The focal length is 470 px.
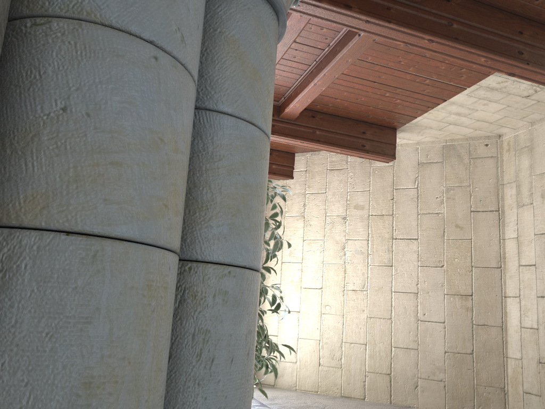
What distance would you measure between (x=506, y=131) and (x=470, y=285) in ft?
6.26

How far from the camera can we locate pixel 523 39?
356 cm

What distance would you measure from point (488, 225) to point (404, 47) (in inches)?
104

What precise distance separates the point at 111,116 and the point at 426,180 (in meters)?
6.01

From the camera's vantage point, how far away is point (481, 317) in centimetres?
551

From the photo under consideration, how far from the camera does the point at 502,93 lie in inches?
189

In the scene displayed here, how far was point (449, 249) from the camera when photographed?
581 centimetres

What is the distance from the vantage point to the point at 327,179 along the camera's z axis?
668 centimetres

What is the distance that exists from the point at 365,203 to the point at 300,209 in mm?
950

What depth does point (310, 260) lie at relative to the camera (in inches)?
258

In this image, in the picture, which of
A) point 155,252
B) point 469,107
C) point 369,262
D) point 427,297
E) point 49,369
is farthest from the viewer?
point 369,262

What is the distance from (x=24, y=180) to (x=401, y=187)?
6078mm

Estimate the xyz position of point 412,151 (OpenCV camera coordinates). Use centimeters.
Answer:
(185, -99, 624)

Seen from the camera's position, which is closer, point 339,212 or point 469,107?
point 469,107

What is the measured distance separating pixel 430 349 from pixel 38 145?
584cm

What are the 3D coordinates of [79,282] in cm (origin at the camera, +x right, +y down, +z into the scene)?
(-19, 6, 47)

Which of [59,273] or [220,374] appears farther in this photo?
[220,374]

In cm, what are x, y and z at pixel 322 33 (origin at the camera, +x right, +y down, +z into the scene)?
(42, -163, 397)

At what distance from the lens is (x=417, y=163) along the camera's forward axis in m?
6.18

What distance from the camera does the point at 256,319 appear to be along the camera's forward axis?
76cm

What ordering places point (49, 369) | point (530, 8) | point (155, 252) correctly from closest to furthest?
1. point (49, 369)
2. point (155, 252)
3. point (530, 8)

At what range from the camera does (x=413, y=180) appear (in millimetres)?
6162

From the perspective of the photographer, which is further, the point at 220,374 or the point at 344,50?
the point at 344,50
